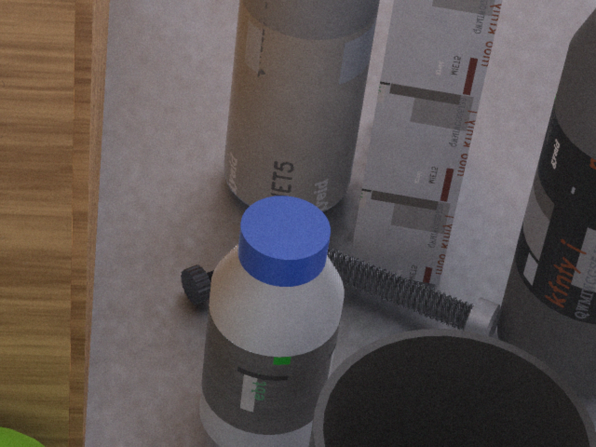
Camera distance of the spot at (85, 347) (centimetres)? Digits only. 57.9
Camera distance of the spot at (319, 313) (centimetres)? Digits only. 61.3
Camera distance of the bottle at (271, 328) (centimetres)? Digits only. 60.9
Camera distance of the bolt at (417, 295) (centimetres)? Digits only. 70.4
